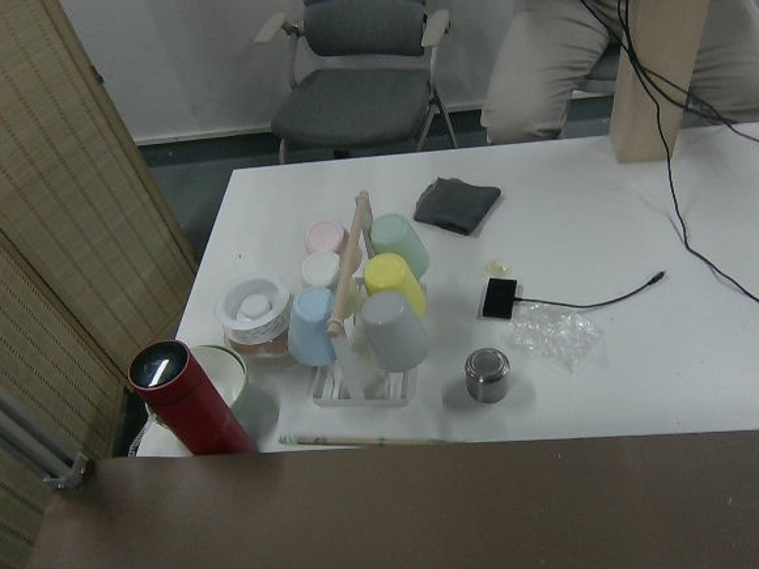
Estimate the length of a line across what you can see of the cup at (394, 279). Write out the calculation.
Real size ≈ 8.1 cm
Edges: (365, 266), (422, 292)
Size in the image = √((422 − 365)² + (292 − 266)²) = 63 px
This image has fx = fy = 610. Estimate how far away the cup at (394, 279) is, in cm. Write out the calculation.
Distance from the camera = focal length × real size ÷ size in the image = 610 × 8.1 ÷ 63 = 78.4 cm
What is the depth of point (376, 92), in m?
2.096
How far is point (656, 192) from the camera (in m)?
1.027
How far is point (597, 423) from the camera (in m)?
0.754
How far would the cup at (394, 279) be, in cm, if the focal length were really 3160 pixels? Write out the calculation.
Distance from the camera = focal length × real size ÷ size in the image = 3160 × 8.1 ÷ 63 = 406.3 cm
